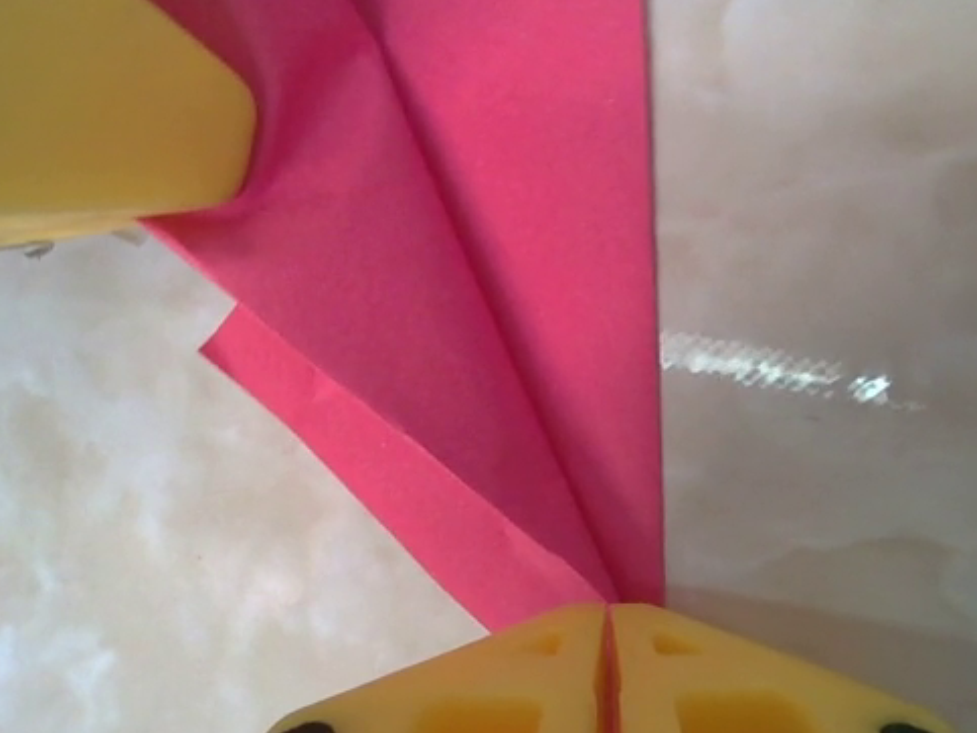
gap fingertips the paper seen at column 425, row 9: 8.5 cm
